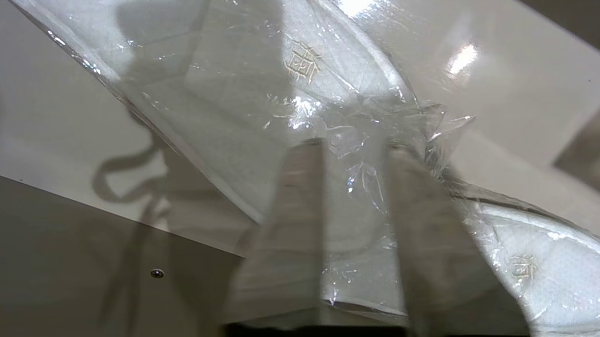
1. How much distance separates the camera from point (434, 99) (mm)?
Estimated at 220 mm.
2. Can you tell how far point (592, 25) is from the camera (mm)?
Its depth is about 206 mm.
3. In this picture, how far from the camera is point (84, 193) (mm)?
It's about 230 mm away.
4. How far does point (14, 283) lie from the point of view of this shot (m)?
Roughly 0.179 m.
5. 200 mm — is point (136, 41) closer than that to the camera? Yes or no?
yes
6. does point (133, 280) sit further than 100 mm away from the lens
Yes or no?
yes
